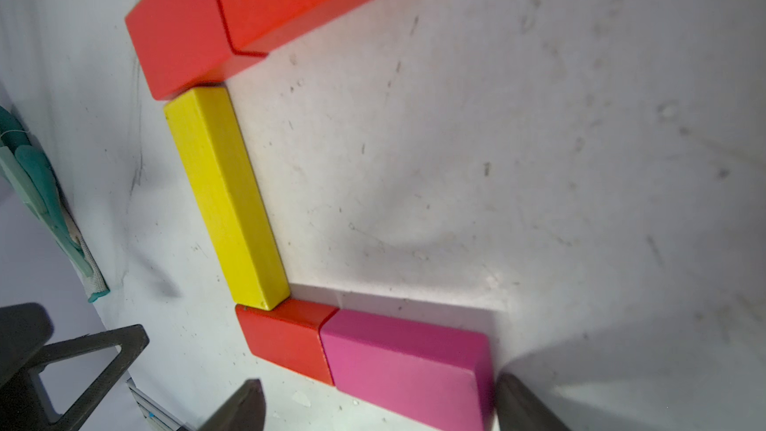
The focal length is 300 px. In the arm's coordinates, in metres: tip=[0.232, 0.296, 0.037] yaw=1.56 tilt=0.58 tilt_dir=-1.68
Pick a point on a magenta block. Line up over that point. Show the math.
Magenta block: pixel (416, 369)
Going straight down, the gripper lands at: (392, 375)
Offset right in the picture ~ 0.009 m
Offset up in the picture ~ 0.008 m
Picture right, in the arm's axes = (cos(yaw), sin(yaw)) = (cos(1.56), sin(1.56)) = (0.011, 1.000)
Picture up, in the arm's axes = (-sin(yaw), cos(yaw)) = (-1.000, 0.011)
Move = offset right * picture right + offset up * picture up = 0.009 * (0.011, 1.000) + 0.008 * (-1.000, 0.011) = (-0.008, 0.009) m
Target = tip + move = (0.232, 0.296) + (-0.008, 0.009) = (0.224, 0.305) m
Distance to move = sqrt((-0.008)**2 + 0.009**2) = 0.012 m
Lined up already (within 0.02 m)? 0.012 < 0.02, so yes
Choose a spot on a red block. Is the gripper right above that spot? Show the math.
Red block: pixel (281, 332)
Going straight down, the gripper lands at: (392, 375)
Offset right in the picture ~ -0.055 m
Offset up in the picture ~ -0.009 m (as if seen from straight overhead; perspective puts the point's pixel above the landing spot)
Picture right, in the arm's axes = (cos(yaw), sin(yaw)) = (cos(1.56), sin(1.56)) = (0.011, 1.000)
Picture up, in the arm's axes = (-sin(yaw), cos(yaw)) = (-1.000, 0.011)
Move = offset right * picture right + offset up * picture up = -0.055 * (0.011, 1.000) + (-0.009) * (-1.000, 0.011) = (0.008, -0.055) m
Target = tip + move = (0.232, 0.296) + (0.008, -0.055) = (0.240, 0.241) m
Distance to move = sqrt(0.008**2 + (-0.055)**2) = 0.056 m
Lined up (within 0.02 m)? 0.056 >= 0.02, so no
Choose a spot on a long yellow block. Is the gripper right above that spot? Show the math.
Long yellow block: pixel (199, 113)
Going straight down, the gripper lands at: (392, 375)
Offset right in the picture ~ -0.084 m
Offset up in the picture ~ 0.075 m
Picture right, in the arm's axes = (cos(yaw), sin(yaw)) = (cos(1.56), sin(1.56)) = (0.011, 1.000)
Picture up, in the arm's axes = (-sin(yaw), cos(yaw)) = (-1.000, 0.011)
Move = offset right * picture right + offset up * picture up = -0.084 * (0.011, 1.000) + 0.075 * (-1.000, 0.011) = (-0.076, -0.083) m
Target = tip + move = (0.232, 0.296) + (-0.076, -0.083) = (0.156, 0.213) m
Distance to move = sqrt((-0.076)**2 + (-0.083)**2) = 0.113 m
Lined up (within 0.02 m)? 0.113 >= 0.02, so no
